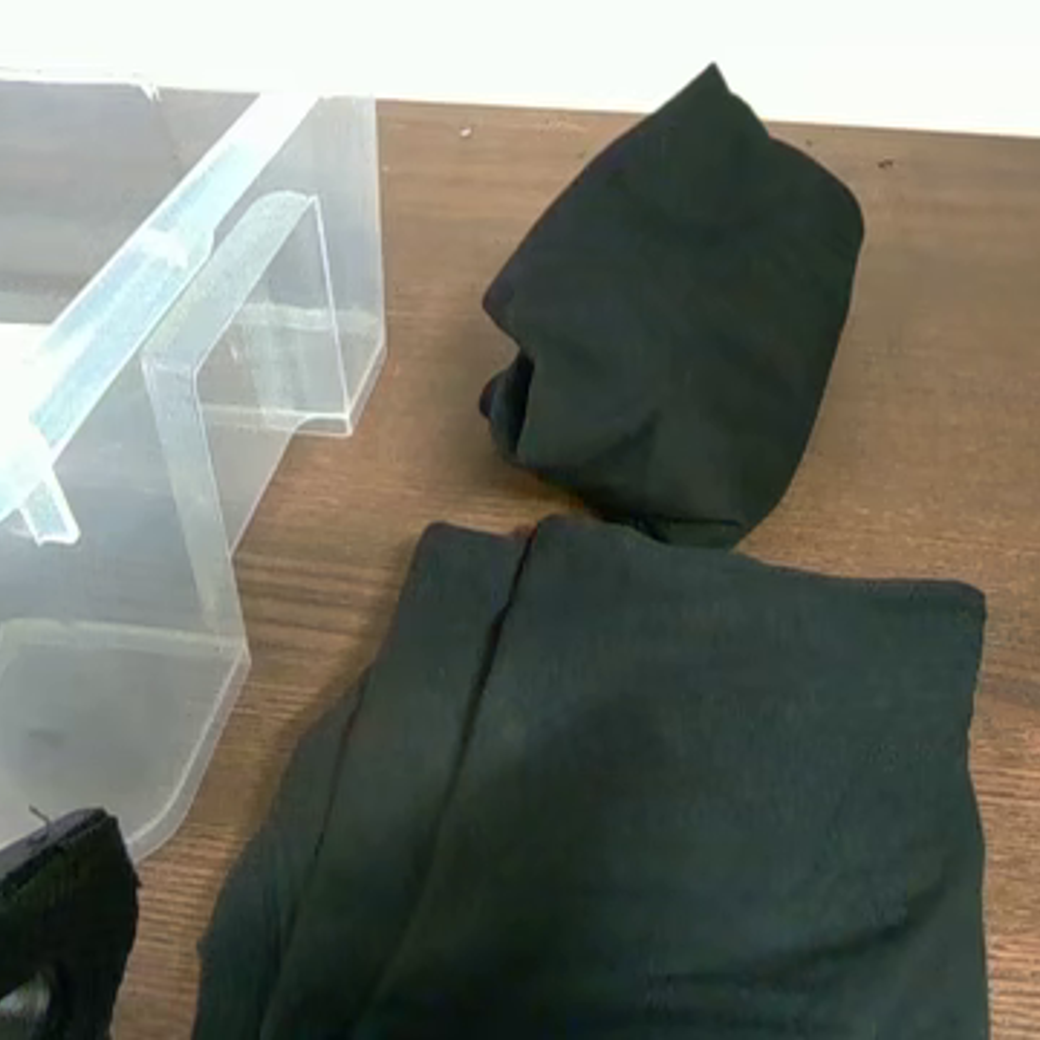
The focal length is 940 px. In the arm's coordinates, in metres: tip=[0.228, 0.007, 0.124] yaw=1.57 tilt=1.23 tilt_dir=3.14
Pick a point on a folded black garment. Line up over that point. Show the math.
Folded black garment: pixel (642, 781)
Going straight down, the gripper lands: below the picture
Gap right in the picture ≈ 0.018 m
Gap up in the picture ≈ 0.075 m
Picture right, in the arm's axes = (cos(yaw), sin(yaw)) = (cos(1.57), sin(1.57)) = (0.001, 1.000)
Picture up, in the arm's axes = (-sin(yaw), cos(yaw)) = (-1.000, 0.001)
Move = gap right × picture right + gap up × picture up = 0.018 × (0.001, 1.000) + 0.075 × (-1.000, 0.001) = (-0.075, 0.018) m
New position = tip + move = (0.228, 0.007) + (-0.075, 0.018) = (0.153, 0.025) m
Length of the move = √((-0.075)² + 0.018²) = 0.077 m
Lined up before the move (within 0.02 m)? 0.077 ≥ 0.02, so no
